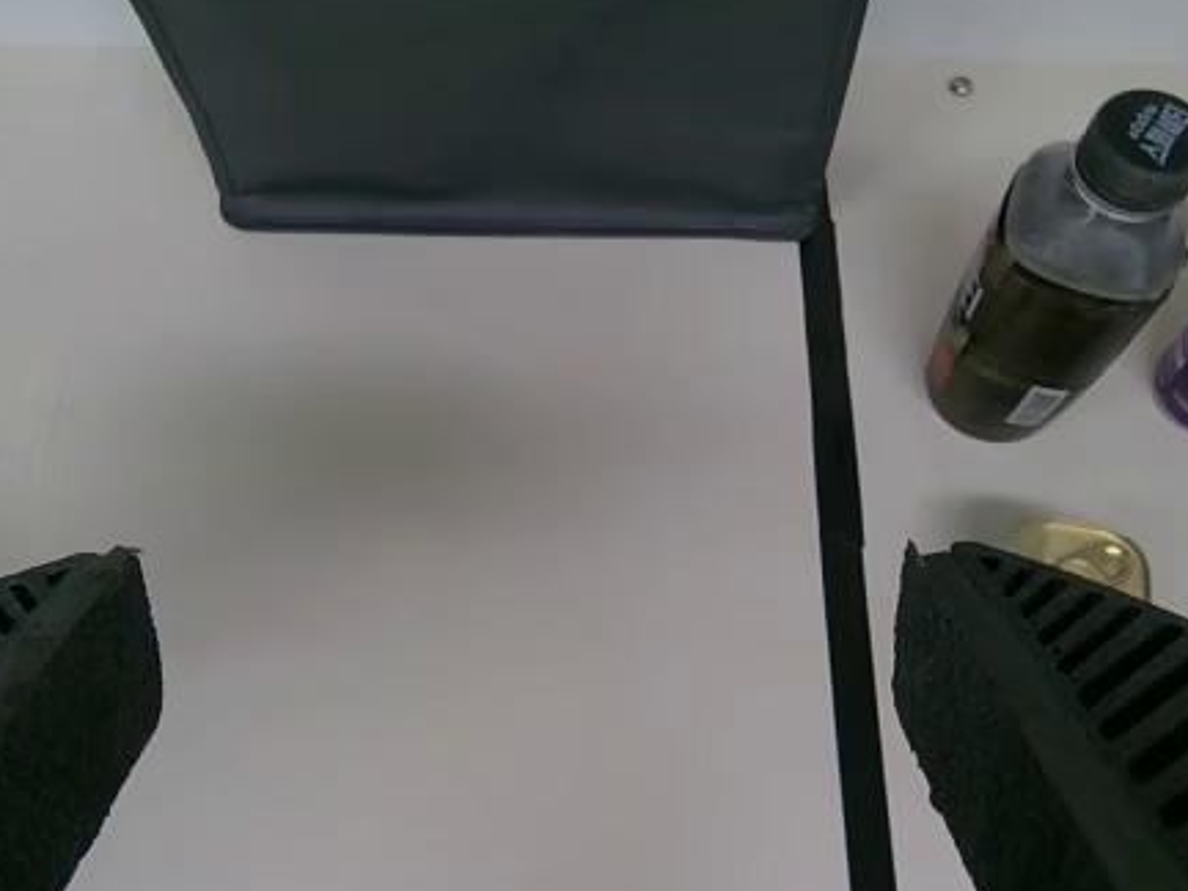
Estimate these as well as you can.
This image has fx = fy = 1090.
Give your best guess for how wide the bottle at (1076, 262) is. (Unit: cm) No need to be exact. 7cm
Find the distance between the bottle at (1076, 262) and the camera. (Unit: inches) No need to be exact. 15in
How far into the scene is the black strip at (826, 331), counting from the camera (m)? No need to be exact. 0.52m
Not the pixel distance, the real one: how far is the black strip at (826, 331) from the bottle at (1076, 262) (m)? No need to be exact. 0.15m
